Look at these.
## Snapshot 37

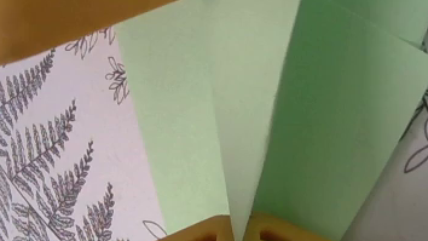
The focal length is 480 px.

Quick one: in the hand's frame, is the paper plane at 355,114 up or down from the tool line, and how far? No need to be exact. 0.03 m up
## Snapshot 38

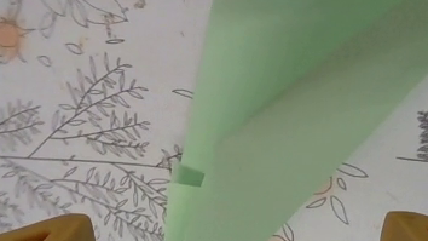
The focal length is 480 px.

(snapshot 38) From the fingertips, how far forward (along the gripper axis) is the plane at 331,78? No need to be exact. 0.06 m
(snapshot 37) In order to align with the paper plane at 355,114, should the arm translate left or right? right
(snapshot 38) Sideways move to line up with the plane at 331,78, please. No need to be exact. 0.03 m to the right
